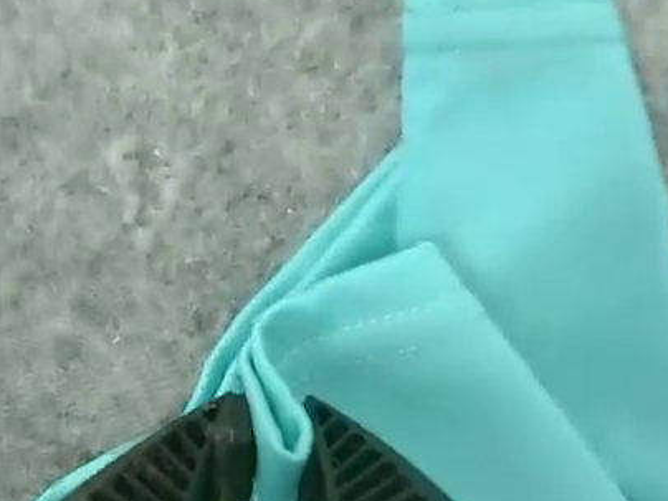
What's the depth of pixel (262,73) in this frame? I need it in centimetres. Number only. 14
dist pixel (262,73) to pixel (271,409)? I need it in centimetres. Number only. 6
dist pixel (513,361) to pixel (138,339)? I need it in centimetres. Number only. 7
